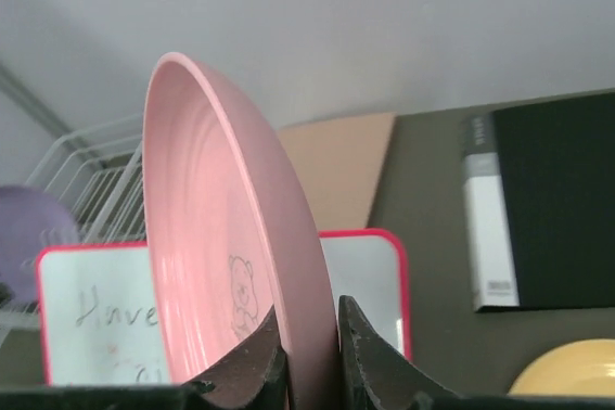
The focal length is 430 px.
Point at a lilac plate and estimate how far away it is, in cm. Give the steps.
Pixel: (25, 220)
Endpoints: (31, 189), (31, 300)
Size in pixels = 300 − 189 = 111 px
Physical size ≈ 19.2 cm
Distance = focal length × physical size / size in pixels = 430 × 19.2 / 111 = 74.4 cm
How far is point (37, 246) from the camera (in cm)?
73.6
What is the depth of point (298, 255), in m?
0.104
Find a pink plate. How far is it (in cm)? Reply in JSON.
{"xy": [235, 247], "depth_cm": 21.2}
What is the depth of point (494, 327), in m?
0.471
